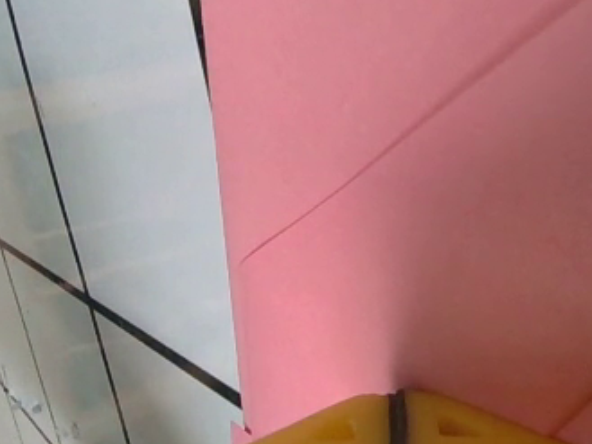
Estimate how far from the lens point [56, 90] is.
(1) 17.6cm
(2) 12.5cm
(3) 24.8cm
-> (1) 17.6cm
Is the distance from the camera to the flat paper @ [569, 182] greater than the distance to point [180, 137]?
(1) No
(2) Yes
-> (1) No
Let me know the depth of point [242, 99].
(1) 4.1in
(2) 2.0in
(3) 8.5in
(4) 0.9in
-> (1) 4.1in
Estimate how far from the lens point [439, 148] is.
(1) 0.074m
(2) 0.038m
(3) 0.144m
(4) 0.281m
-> (1) 0.074m
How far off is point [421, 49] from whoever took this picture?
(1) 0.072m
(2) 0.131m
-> (1) 0.072m
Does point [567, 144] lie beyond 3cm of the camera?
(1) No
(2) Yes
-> (2) Yes
